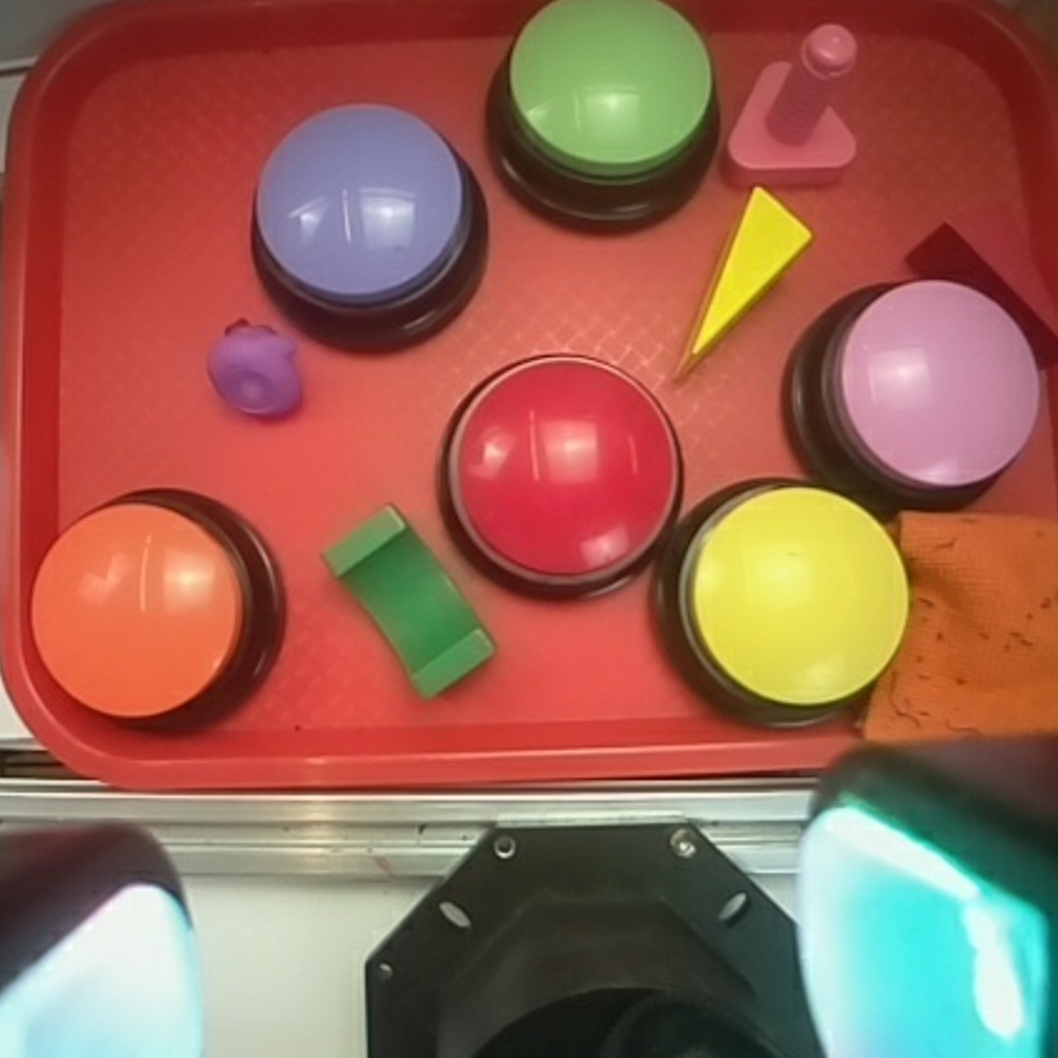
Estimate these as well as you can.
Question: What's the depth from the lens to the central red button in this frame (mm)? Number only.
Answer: 276

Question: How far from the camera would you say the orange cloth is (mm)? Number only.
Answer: 269

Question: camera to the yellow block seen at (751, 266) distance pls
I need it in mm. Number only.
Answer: 277

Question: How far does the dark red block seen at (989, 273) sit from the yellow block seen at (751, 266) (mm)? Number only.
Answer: 86

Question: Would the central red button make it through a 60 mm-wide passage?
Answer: no

